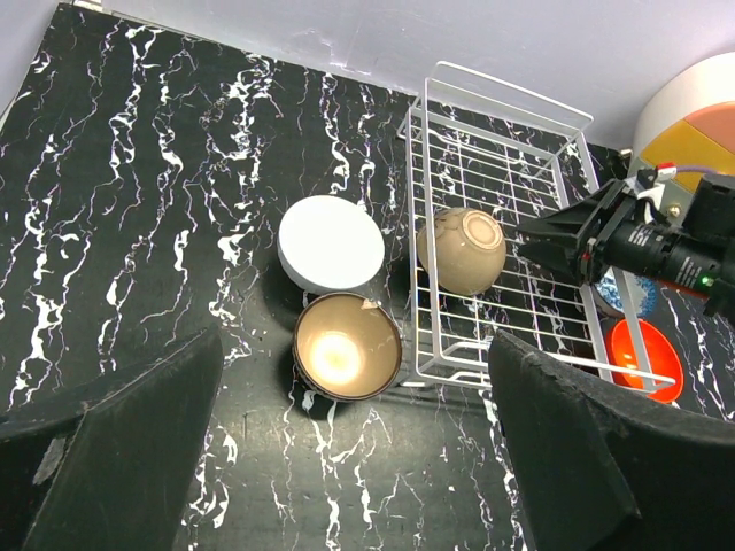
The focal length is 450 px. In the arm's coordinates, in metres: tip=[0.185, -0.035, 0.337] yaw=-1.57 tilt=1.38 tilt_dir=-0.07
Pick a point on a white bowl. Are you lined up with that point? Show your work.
White bowl: at (330, 241)
Spot straight below the gripper: (240, 454)
Error right in the picture ≈ 0.062 m
Error up in the picture ≈ 0.213 m
Picture right, in the arm's axes = (cos(yaw), sin(yaw)) = (cos(-1.57), sin(-1.57)) = (0.001, -1.000)
Picture up, in the arm's axes = (-sin(yaw), cos(yaw)) = (1.000, 0.001)
Move = error right × picture right + error up × picture up = 0.062 × (0.001, -1.000) + 0.213 × (1.000, 0.001) = (0.213, -0.062) m
Goal = tip + move = (0.185, -0.035) + (0.213, -0.062) = (0.398, -0.097) m
Length of the move = √(0.213² + (-0.062)²) = 0.222 m
Lined up (within 0.02 m)? 0.222 ≥ 0.02, so no
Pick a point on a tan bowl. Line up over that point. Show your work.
Tan bowl: at (346, 338)
Spot straight below the gripper: (240, 454)
Error right in the picture ≈ 0.096 m
Error up in the picture ≈ 0.123 m
Picture right, in the arm's axes = (cos(yaw), sin(yaw)) = (cos(-1.57), sin(-1.57)) = (0.001, -1.000)
Picture up, in the arm's axes = (-sin(yaw), cos(yaw)) = (1.000, 0.001)
Move = error right × picture right + error up × picture up = 0.096 × (0.001, -1.000) + 0.123 × (1.000, 0.001) = (0.123, -0.096) m
Goal = tip + move = (0.185, -0.035) + (0.123, -0.096) = (0.308, -0.131) m
Length of the move = √(0.123² + (-0.096)²) = 0.156 m
Lined up already (within 0.02 m)? 0.156 ≥ 0.02, so no
